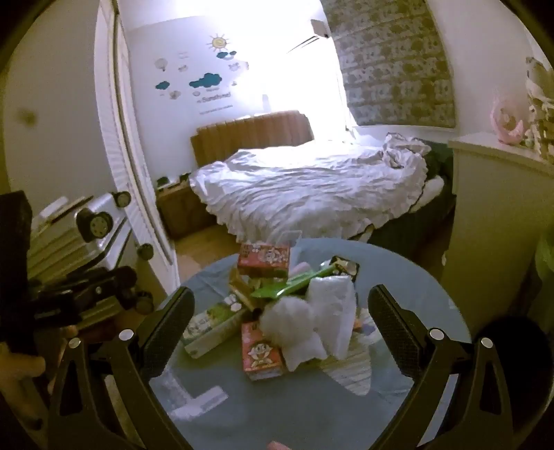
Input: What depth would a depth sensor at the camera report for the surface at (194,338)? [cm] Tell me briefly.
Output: Approximately 27.2 cm.
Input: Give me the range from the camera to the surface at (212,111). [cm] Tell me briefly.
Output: The camera is 221.3 cm from the surface at (212,111).
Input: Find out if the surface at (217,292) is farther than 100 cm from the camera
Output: no
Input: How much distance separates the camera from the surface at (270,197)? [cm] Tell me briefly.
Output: 121.8 cm.
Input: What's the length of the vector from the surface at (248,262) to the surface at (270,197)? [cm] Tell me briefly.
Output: 89.7 cm or so.
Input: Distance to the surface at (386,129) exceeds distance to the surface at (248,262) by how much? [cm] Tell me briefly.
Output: Depth difference is 139.4 cm.
